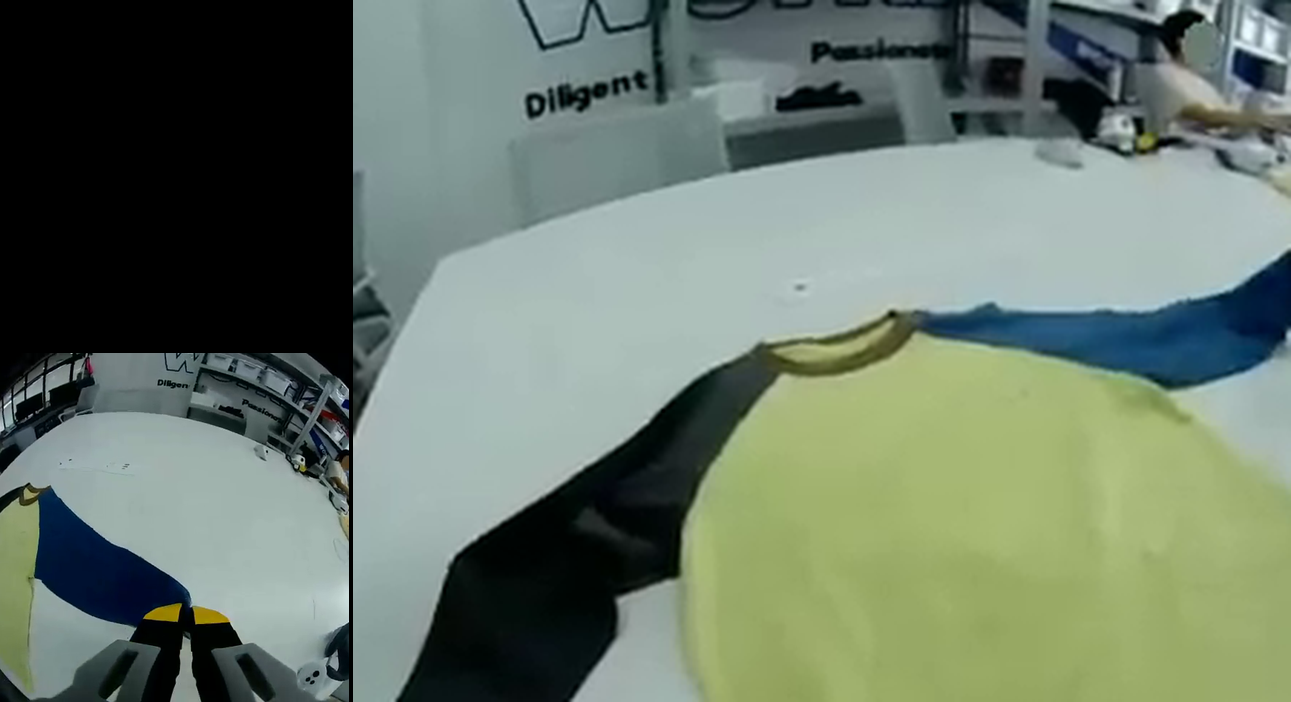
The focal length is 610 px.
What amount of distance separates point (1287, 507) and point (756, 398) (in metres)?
0.366

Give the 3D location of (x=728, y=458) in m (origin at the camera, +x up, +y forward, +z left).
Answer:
(-0.066, 0.377, 0.059)

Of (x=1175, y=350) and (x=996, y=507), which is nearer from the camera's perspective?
(x=996, y=507)

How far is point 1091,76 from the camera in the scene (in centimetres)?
315.4

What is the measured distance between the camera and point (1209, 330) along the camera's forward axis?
47.9 centimetres

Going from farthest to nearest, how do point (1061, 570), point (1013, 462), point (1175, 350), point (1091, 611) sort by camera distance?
1. point (1175, 350)
2. point (1013, 462)
3. point (1061, 570)
4. point (1091, 611)

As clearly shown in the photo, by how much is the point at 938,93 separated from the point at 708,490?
225.1 centimetres

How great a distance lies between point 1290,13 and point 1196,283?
14.236 feet

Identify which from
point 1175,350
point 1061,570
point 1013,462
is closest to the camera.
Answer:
point 1061,570

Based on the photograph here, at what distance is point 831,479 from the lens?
352 millimetres

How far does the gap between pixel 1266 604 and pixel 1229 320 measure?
1.116 ft

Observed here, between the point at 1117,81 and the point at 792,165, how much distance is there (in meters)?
2.540

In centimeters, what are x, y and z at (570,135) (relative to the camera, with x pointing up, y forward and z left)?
(45.2, 112.1, 51.8)

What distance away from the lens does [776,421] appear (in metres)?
0.408

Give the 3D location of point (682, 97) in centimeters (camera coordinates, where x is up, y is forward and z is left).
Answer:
(89.6, 196.6, 50.4)

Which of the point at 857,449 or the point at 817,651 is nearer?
the point at 817,651

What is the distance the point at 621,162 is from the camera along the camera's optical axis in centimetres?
117.0

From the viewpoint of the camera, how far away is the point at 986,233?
71.9 cm

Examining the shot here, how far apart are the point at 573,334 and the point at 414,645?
1.157 ft

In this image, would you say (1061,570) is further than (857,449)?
No

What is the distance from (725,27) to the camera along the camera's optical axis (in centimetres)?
246.9

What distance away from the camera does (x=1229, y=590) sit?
9.62 inches

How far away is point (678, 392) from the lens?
1.397 feet
